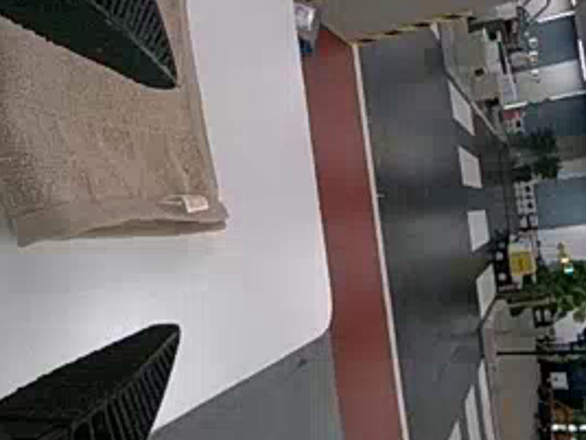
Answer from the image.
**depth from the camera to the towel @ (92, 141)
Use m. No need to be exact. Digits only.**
0.3

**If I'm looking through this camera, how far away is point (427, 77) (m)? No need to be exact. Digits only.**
5.3

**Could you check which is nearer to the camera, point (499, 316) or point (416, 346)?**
point (416, 346)

